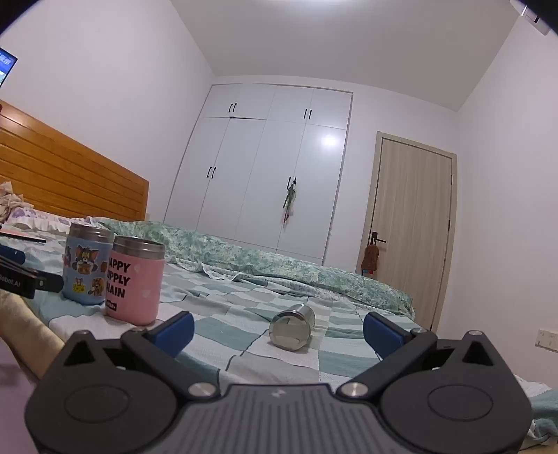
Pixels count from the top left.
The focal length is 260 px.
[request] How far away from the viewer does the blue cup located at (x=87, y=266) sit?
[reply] 0.29m
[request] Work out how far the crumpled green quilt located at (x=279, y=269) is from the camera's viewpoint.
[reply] 1.17m
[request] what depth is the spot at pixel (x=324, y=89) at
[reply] 2.50m
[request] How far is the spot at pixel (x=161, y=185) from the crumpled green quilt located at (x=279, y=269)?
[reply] 1.95m
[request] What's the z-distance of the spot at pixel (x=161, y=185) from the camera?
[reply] 2.46m
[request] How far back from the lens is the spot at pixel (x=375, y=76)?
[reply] 2.25m
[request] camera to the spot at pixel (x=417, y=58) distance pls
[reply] 1.77m
